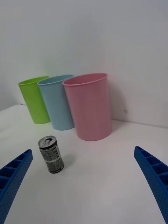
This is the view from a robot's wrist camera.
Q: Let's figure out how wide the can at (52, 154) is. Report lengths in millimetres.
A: 49 mm.
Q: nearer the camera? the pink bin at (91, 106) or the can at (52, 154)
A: The can.
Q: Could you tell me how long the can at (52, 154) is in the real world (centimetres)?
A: 11.2 cm.
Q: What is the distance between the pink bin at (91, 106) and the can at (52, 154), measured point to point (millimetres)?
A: 195 mm.
